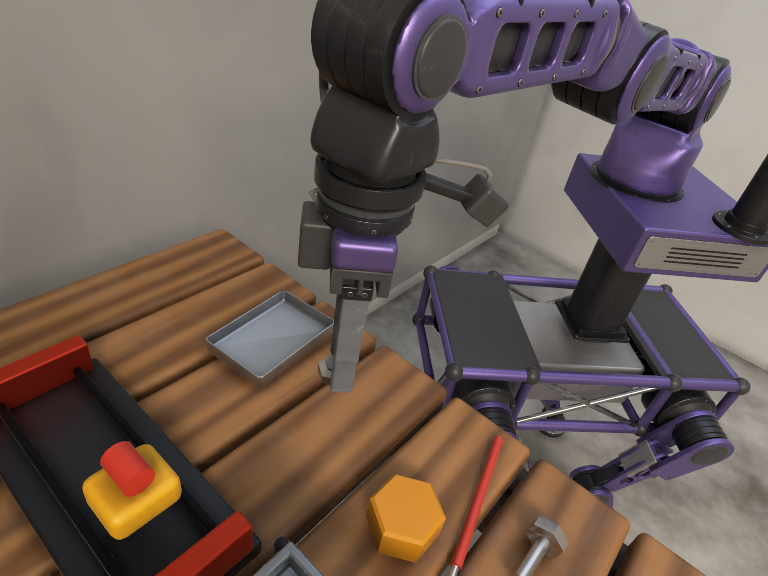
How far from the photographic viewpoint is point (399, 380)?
0.61 m

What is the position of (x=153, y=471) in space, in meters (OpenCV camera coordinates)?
(-0.166, 0.132, 0.373)

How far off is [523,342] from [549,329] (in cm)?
12.7

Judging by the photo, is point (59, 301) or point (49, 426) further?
point (59, 301)

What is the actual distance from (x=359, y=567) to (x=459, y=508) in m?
0.11

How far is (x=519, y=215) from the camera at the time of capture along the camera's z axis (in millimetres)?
2425

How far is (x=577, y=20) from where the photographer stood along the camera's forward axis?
1.179 feet

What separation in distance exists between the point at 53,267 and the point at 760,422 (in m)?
2.10

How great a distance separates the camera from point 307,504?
1.545 feet

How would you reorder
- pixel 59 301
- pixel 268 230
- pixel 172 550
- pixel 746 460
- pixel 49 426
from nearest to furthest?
pixel 172 550 < pixel 49 426 < pixel 59 301 < pixel 268 230 < pixel 746 460

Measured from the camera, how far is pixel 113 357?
1.875 ft

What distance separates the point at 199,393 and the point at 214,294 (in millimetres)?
167

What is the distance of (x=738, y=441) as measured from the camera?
167.6 centimetres

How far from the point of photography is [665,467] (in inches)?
39.91

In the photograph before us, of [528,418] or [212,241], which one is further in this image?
[528,418]

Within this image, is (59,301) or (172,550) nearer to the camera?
(172,550)

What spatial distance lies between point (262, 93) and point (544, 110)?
148.8cm

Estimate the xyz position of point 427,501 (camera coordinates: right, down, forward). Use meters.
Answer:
(0.038, 0.188, 0.455)

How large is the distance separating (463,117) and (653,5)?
78.6 centimetres

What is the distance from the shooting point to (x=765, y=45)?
1623mm

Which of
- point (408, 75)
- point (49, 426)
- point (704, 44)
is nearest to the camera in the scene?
point (408, 75)

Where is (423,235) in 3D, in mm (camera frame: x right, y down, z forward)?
(144, -192, 1892)

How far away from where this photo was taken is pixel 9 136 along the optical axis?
739mm
